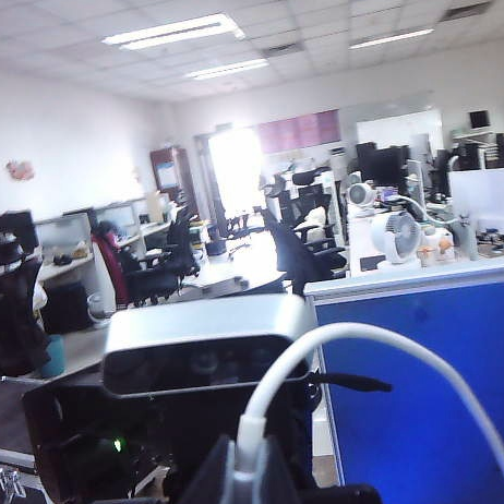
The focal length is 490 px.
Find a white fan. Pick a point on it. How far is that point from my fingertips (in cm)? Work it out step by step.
Where the fingertips would meet: pixel (246, 444), depth ≈ 9.6 cm
White fan: pixel (397, 234), depth ≈ 235.7 cm
Ahead = object depth - fingertip depth = 235.7 - 9.6 = 226.1 cm
Right of the fingertips ≈ 50.5 cm
Down from the fingertips ≈ -12.0 cm
Straight-line distance = sqrt(ahead^2 + right^2 + down^2) = sqrt(226.1^2 + 50.5^2 + (-12.0)^2) = 232.0 cm
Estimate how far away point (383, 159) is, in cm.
437.7
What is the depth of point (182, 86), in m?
6.26
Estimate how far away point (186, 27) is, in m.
4.35
